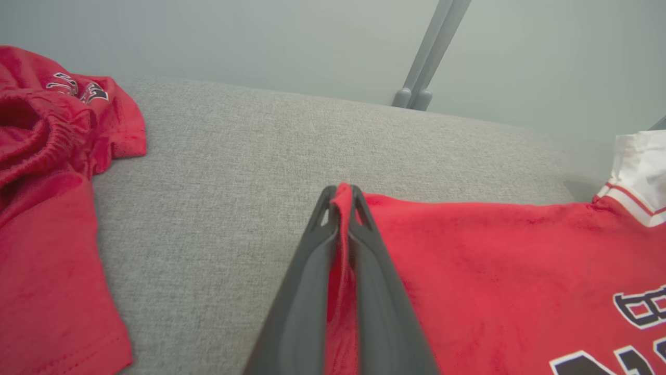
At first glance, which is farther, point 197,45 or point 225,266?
point 197,45

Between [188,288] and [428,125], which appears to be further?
[428,125]

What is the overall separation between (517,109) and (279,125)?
686 mm

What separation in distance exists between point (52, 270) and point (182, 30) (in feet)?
1.562

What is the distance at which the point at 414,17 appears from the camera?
0.474 metres

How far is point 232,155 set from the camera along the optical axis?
0.194 meters

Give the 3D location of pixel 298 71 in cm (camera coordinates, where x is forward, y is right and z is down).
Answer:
(53.5, -7.0, -22.9)

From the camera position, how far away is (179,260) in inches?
5.36

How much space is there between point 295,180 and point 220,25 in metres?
0.418

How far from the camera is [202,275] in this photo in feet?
0.438

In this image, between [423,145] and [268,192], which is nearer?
[268,192]

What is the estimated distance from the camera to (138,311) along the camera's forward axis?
0.386 ft

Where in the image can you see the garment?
(468, 260)

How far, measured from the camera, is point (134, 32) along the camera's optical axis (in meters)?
0.429

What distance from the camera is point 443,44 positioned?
20.30 inches

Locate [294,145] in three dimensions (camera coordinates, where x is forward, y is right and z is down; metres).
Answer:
(0.215, -0.032, -0.030)

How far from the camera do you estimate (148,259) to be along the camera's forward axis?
13.3cm

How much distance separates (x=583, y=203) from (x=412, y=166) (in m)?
0.170
